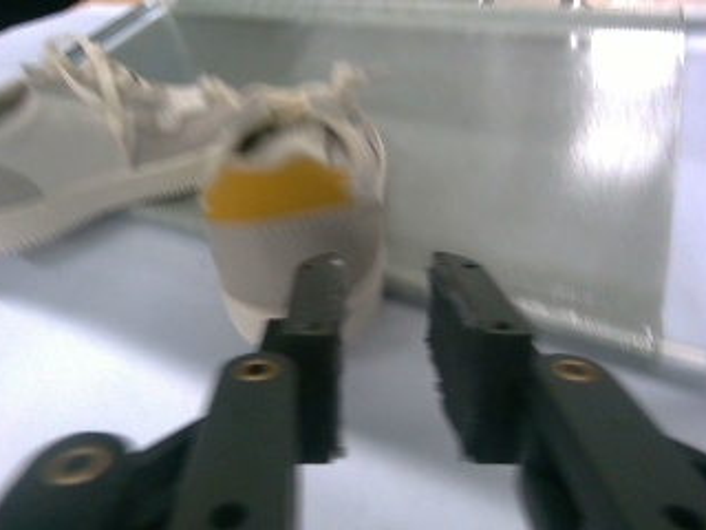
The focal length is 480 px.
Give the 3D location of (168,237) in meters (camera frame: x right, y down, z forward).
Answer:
(-0.094, -0.014, 0.243)

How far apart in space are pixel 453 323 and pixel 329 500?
0.320 ft

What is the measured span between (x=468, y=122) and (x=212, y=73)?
0.194 meters

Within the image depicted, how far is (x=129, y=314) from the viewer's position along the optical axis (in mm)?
214

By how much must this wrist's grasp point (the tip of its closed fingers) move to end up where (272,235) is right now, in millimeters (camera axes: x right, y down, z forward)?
(-29, -17, 18)

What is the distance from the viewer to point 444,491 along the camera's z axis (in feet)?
0.493

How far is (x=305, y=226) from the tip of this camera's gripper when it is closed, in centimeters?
3.2

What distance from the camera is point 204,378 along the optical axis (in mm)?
187

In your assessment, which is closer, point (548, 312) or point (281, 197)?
point (281, 197)

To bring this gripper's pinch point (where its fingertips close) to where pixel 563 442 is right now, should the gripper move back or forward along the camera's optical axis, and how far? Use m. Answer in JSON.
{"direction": "back", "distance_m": 0.053}

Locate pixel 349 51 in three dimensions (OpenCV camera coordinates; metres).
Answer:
(-0.002, -0.152, 0.340)

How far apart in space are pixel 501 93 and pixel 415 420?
0.673 ft

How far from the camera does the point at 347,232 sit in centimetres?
13.3

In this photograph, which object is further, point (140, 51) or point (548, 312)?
point (140, 51)

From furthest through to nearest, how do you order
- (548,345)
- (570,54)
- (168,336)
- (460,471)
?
(570,54)
(168,336)
(548,345)
(460,471)

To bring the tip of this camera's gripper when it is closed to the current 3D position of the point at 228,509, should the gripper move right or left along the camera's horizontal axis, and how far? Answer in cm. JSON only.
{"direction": "left", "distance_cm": 2.0}

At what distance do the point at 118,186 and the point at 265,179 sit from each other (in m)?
0.152

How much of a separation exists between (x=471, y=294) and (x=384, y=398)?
9.6cm

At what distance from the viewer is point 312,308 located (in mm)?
85

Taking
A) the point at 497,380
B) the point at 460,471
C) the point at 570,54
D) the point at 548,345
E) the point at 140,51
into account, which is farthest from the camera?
the point at 140,51

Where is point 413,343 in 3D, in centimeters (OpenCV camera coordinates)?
(2.3, 3.0, 18.5)

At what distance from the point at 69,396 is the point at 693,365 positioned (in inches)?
9.08

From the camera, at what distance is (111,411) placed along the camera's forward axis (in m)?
0.183

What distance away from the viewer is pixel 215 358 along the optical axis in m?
0.193

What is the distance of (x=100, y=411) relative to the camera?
18.4cm

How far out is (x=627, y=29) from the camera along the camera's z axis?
310 millimetres

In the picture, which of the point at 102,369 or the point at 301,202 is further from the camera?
the point at 102,369
